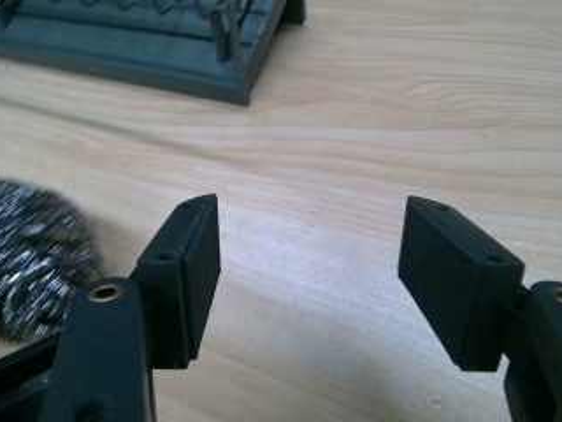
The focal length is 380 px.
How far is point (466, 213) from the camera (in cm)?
16.1
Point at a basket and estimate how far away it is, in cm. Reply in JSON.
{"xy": [144, 41], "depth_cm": 23.9}
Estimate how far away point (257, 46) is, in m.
0.219
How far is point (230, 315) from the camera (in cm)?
14.6
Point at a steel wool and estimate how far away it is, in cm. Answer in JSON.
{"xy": [7, 255], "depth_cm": 12.5}
